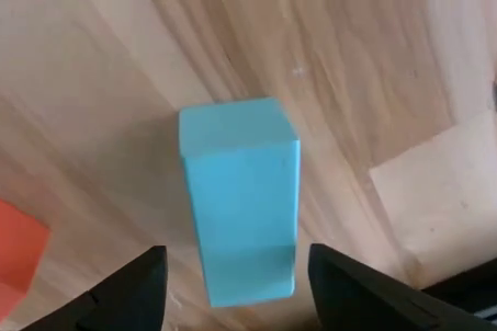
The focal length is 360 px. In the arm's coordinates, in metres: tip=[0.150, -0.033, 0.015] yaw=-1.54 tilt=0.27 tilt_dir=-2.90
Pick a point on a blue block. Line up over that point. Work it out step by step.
Blue block: at (239, 200)
Spot straight below the gripper: (243, 256)
Error right in the picture ≈ -0.002 m
Error up in the picture ≈ 0.021 m
Picture right, in the arm's axes = (cos(yaw), sin(yaw)) = (cos(-1.54), sin(-1.54)) = (0.031, -1.000)
Picture up, in the arm's axes = (-sin(yaw), cos(yaw)) = (1.000, 0.031)
Move = error right × picture right + error up × picture up = -0.002 × (0.031, -1.000) + 0.021 × (1.000, 0.031) = (0.021, 0.003) m
Goal = tip + move = (0.150, -0.033) + (0.021, 0.003) = (0.171, -0.030) m
Distance to move = √(0.021² + 0.003²) = 0.021 m
Lined up before moving (within 0.02 m)? 0.021 ≥ 0.02, so no
